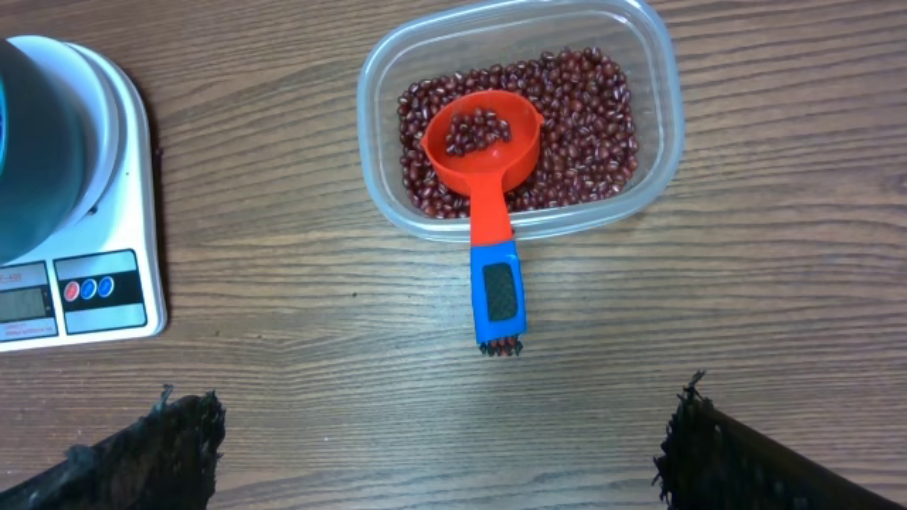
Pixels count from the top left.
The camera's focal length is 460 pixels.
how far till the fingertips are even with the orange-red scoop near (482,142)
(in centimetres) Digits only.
20.7
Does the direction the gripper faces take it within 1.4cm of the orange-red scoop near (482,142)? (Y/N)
N
